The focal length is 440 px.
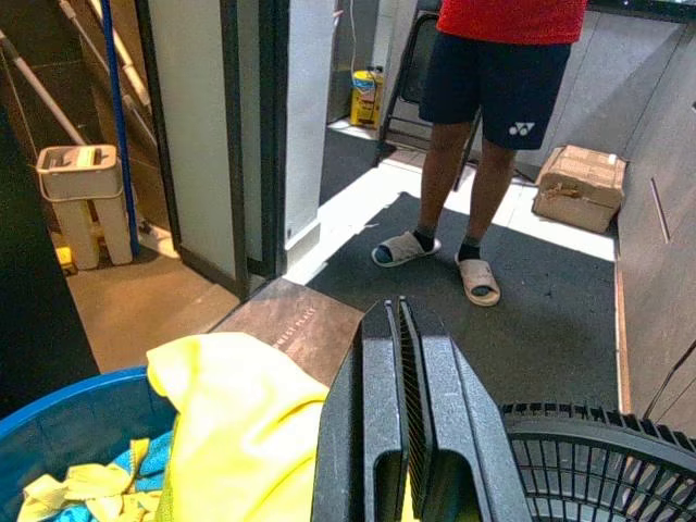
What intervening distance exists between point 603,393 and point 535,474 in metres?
0.94

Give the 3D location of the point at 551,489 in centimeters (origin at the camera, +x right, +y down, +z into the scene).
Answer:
(15.0, 16.9, 32.1)

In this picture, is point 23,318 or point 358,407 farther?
point 23,318

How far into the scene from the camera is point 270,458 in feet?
1.05

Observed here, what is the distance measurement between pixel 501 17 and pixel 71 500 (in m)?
1.14

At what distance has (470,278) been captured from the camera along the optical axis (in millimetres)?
1342

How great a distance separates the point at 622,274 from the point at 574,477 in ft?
4.34

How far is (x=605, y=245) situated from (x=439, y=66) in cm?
101.4

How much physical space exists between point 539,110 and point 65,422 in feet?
3.72

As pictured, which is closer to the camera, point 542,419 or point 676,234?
point 542,419

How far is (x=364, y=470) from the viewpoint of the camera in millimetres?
65

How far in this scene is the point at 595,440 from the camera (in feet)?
0.94

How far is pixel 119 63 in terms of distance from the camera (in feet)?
3.98

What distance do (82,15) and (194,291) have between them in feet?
2.68

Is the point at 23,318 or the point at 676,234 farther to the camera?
the point at 676,234

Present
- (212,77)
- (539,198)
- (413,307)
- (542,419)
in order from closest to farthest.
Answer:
(413,307)
(542,419)
(212,77)
(539,198)

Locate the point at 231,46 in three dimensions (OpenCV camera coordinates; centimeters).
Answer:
(-23.3, -42.6, 87.6)

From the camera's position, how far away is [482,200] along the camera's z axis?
4.285 ft

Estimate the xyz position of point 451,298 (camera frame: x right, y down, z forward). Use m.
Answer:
(0.315, 0.120, 1.327)

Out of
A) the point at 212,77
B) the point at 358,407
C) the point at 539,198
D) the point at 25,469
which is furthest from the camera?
the point at 539,198

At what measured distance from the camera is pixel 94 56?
1.25 meters

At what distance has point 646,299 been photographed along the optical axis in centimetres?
114.3

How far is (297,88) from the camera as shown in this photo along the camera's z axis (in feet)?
3.54
